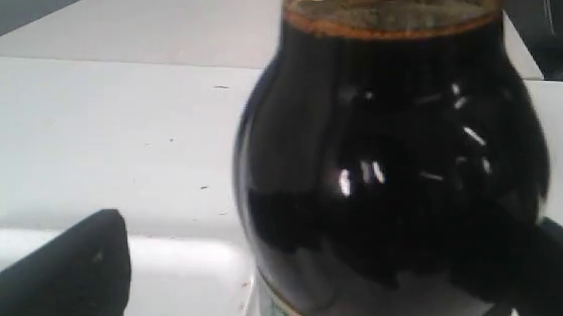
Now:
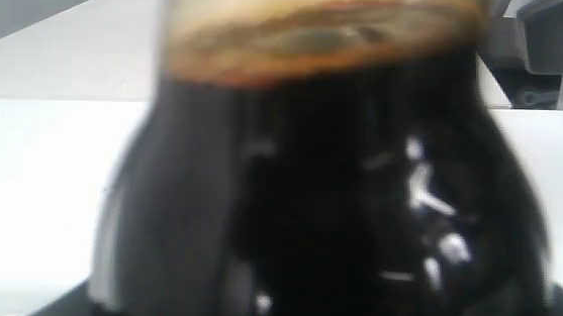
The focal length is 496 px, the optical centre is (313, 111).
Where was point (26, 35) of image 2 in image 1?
[87, 6]
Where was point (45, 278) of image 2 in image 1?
[133, 206]
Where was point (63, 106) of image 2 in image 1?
[129, 69]
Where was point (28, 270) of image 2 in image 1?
[118, 200]
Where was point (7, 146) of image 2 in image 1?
[85, 102]
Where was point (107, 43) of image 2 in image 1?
[161, 15]
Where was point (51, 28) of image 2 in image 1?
[108, 0]
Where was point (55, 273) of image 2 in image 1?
[140, 202]
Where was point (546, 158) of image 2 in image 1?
out of view
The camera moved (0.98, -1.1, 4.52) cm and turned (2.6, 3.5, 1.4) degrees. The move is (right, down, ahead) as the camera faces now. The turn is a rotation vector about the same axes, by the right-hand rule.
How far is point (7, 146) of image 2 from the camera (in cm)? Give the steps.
In image 1: (85, 102)
Lens distortion: small
Without the rotation = (85, 102) rotated by (-2.6, -3.5, -1.4) degrees = (47, 131)
Disparity in x = 47 - 7 = 40 px
Pixels from centre = 47 - 313 = -266 px
Depth = (focal length * move right - pixels from centre * move ahead) / disparity = (496 * 0.98 - (-266) * 4.52) / 40 = (486.08 - (-1202.32)) / 40 = 1688.4 / 40 = 42.2 cm
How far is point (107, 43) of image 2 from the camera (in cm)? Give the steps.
In image 1: (161, 15)
Lens distortion: small
Without the rotation = (161, 15) rotated by (-2.6, -3.5, -1.4) degrees = (126, 41)
Disparity in x = 126 - 107 = 19 px
Pixels from centre = 126 - 313 = -187 px
Depth = (focal length * move right - pixels from centre * move ahead) / disparity = (496 * 0.98 - (-187) * 4.52) / 19 = (486.08 - (-845.24)) / 19 = 1331.32 / 19 = 70.1 cm
